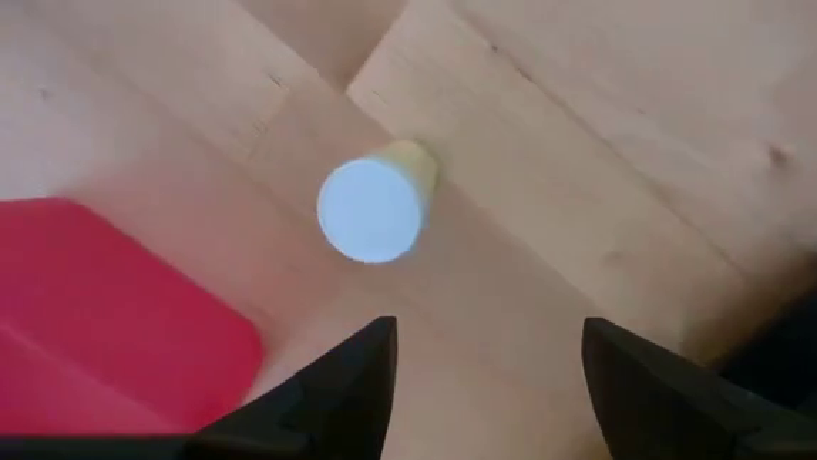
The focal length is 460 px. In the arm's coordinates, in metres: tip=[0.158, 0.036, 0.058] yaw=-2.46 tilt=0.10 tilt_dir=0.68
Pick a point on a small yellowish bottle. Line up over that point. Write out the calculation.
Small yellowish bottle: at (373, 207)
Spot straight below the gripper: (500, 246)
Offset right in the image ≈ -0.027 m
Offset up in the image ≈ 0.031 m
Image right, in the arm's axes = (cos(yaw), sin(yaw)) = (cos(-2.46), sin(-2.46)) = (-0.777, -0.630)
Image up, in the arm's axes = (-sin(yaw), cos(yaw)) = (0.630, -0.777)
Move = offset right × image right + offset up × image up = -0.027 × (-0.777, -0.630) + 0.031 × (0.630, -0.777) = (0.041, -0.007) m
New position = tip + move = (0.158, 0.036) + (0.041, -0.007) = (0.199, 0.029) m
Distance to move = √(0.041² + (-0.007)²) = 0.042 m
Lined up before the move (within 0.02 m)? 0.042 ≥ 0.02, so no
